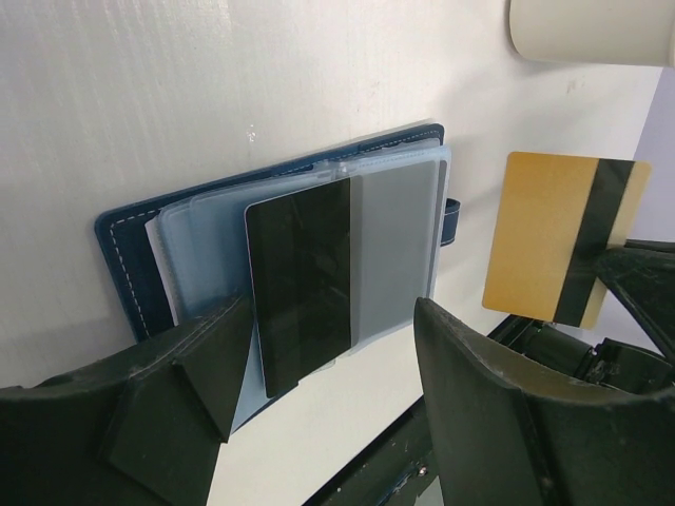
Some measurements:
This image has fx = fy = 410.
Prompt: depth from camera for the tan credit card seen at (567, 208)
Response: About 17.9 cm from the camera.

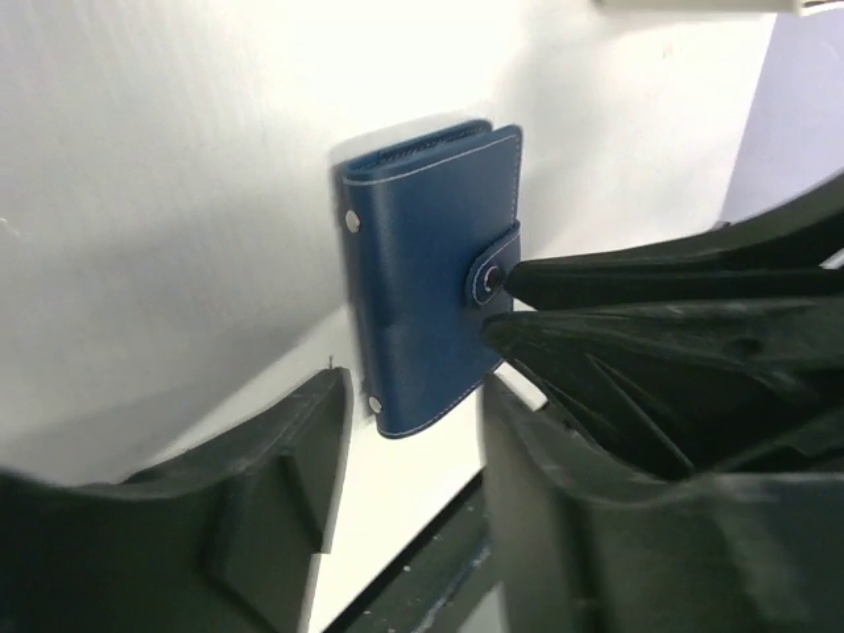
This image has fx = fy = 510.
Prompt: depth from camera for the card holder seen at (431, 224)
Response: About 16.9 cm from the camera.

